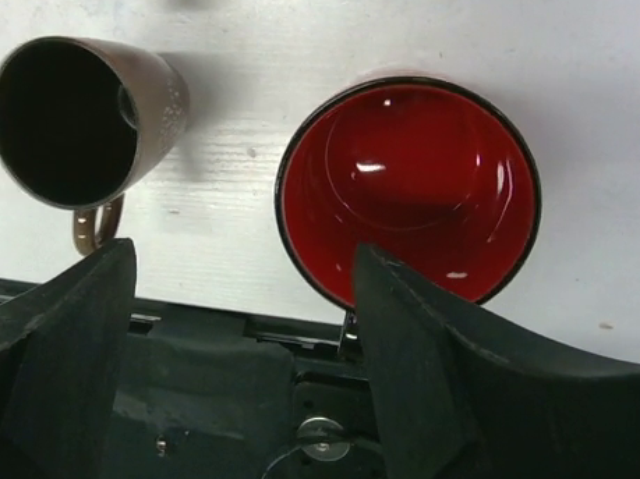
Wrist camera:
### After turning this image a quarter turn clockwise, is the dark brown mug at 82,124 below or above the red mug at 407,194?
Above.

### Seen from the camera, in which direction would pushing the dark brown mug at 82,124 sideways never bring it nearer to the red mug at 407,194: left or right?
Left.

